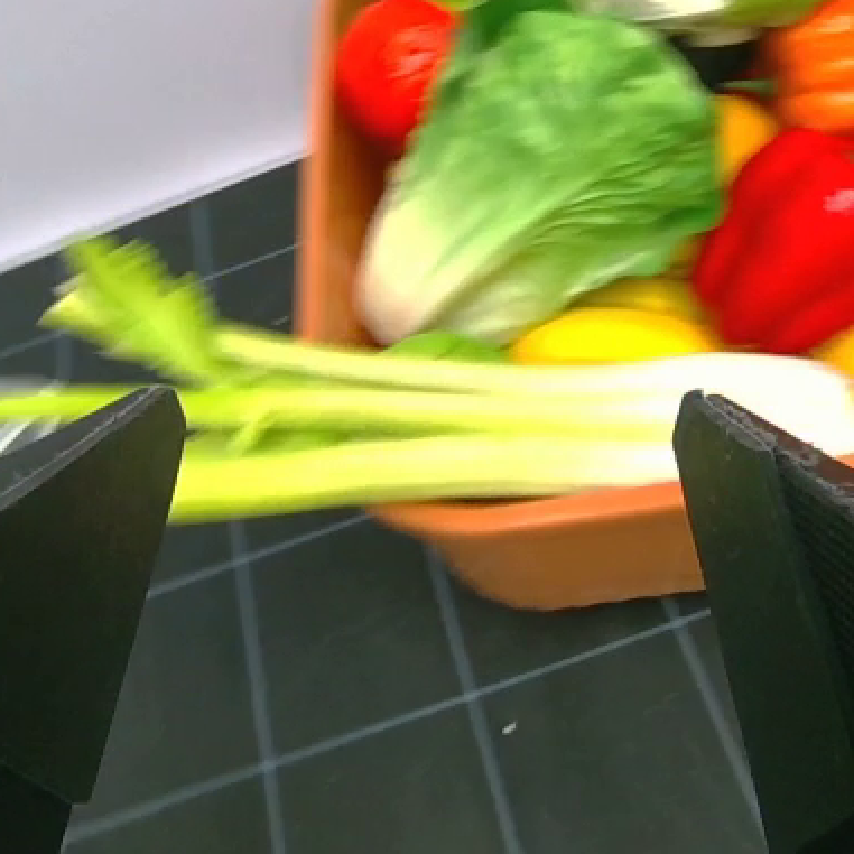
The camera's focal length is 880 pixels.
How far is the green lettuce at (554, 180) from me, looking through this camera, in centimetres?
approx. 34.0 cm
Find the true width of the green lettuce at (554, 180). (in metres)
approx. 0.132 m
